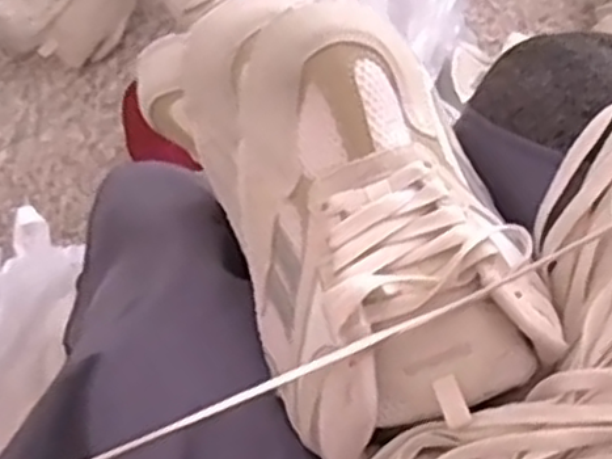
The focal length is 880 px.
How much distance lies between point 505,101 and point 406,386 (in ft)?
0.467

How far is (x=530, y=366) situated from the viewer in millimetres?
367

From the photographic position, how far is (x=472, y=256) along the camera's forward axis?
36.0cm

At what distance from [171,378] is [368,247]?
4.51 inches

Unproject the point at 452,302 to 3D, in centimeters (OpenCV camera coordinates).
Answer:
(6.2, 3.1, 36.3)

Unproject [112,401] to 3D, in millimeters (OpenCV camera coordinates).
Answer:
(-86, 79, 421)

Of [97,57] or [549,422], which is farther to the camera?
[97,57]

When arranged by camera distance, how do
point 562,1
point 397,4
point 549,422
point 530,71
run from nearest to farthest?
1. point 549,422
2. point 530,71
3. point 397,4
4. point 562,1

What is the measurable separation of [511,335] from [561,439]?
1.88 inches

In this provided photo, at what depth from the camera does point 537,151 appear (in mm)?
391

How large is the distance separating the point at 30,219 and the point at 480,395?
0.470 metres

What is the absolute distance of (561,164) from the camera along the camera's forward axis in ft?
1.261

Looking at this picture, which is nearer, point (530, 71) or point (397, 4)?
point (530, 71)

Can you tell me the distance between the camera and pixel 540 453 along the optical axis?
0.348 m

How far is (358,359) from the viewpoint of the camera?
1.179ft

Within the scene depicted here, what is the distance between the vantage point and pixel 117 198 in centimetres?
60.2

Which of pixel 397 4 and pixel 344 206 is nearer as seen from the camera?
pixel 344 206

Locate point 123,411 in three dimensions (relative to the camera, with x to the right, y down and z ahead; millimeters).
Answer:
(-81, 83, 419)

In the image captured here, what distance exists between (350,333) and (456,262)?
0.053m

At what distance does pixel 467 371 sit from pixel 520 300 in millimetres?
39

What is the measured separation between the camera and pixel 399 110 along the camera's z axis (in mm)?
387

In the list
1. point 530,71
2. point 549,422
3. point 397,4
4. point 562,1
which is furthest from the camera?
point 562,1

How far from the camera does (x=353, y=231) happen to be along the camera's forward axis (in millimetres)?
373
